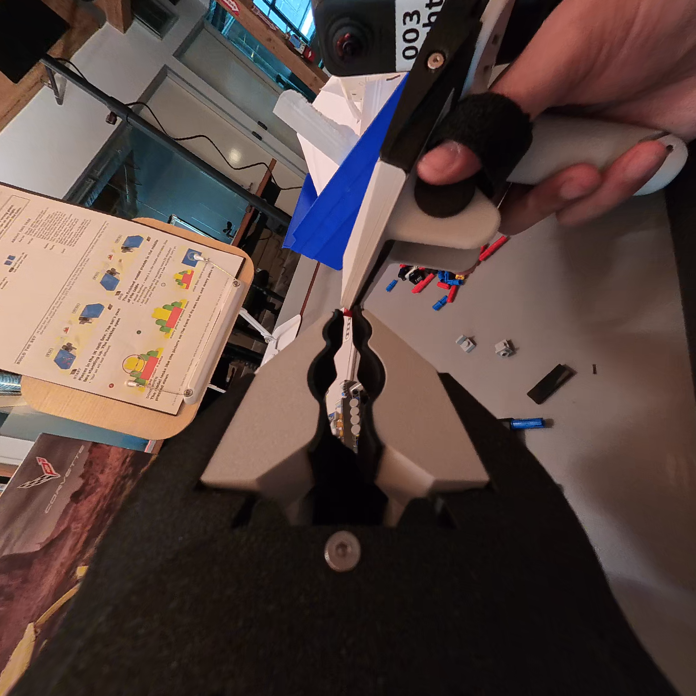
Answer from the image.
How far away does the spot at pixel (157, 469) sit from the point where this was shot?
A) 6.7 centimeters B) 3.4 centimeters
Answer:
A
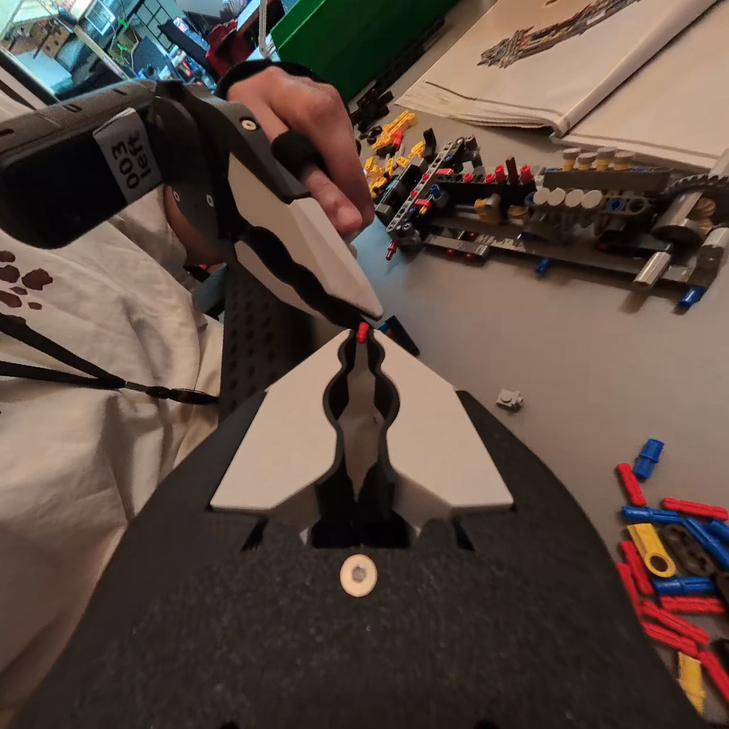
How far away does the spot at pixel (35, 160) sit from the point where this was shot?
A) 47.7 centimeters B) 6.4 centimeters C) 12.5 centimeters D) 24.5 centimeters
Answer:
C
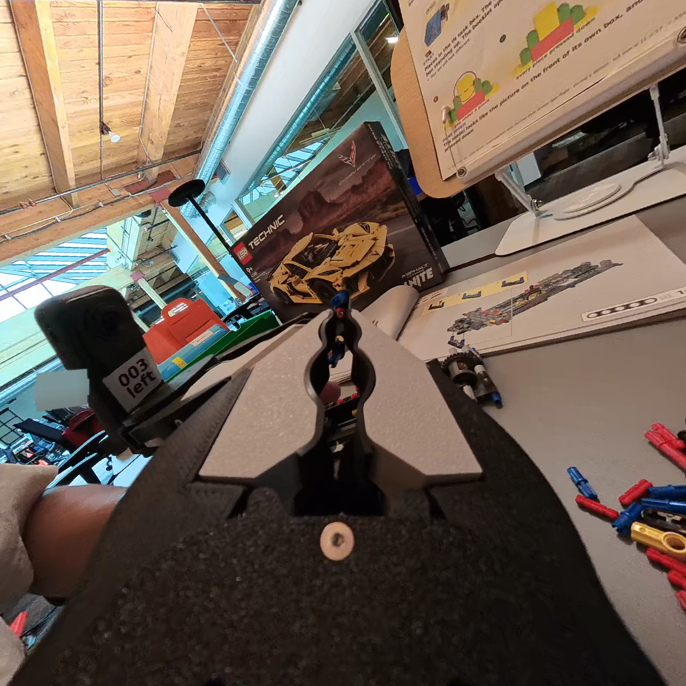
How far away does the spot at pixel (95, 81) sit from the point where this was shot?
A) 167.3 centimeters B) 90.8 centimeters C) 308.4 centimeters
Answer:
C
